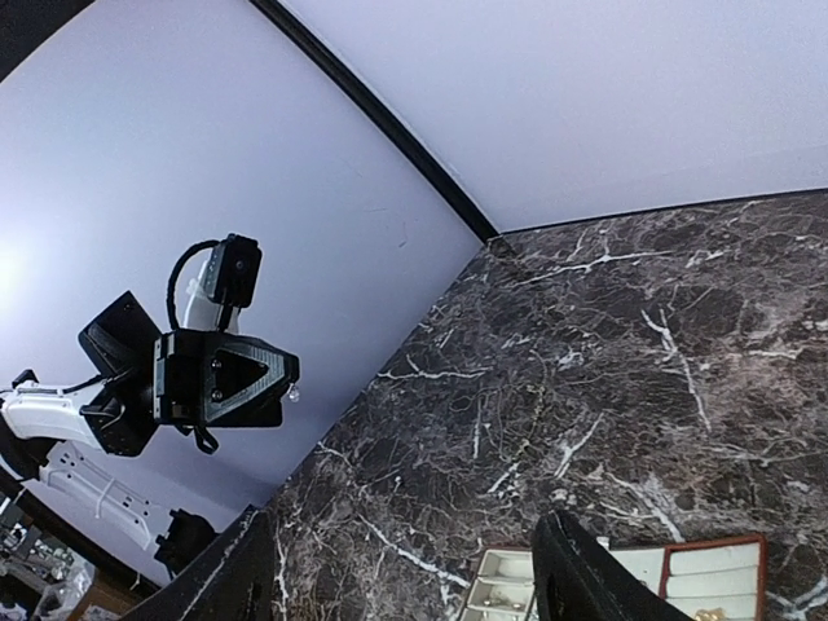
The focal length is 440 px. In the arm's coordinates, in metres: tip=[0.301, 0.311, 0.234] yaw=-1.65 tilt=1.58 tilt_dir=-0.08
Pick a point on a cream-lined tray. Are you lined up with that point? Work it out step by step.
Cream-lined tray: at (712, 581)
Going straight down, the gripper lands: below the image
Error right in the image ≈ 0.050 m
Error up in the image ≈ 0.032 m
Image right, in the arm's axes = (cos(yaw), sin(yaw)) = (cos(-1.65), sin(-1.65)) = (-0.079, -0.997)
Image up, in the arm's axes = (-sin(yaw), cos(yaw)) = (0.997, -0.079)
Move = error right × image right + error up × image up = 0.050 × (-0.079, -0.997) + 0.032 × (0.997, -0.079) = (0.028, -0.052) m
New position = tip + move = (0.301, 0.311) + (0.028, -0.052) = (0.329, 0.259) m
Distance to move = √(0.028² + (-0.052)²) = 0.059 m
Lined up (within 0.02 m)? 0.059 ≥ 0.02, so no
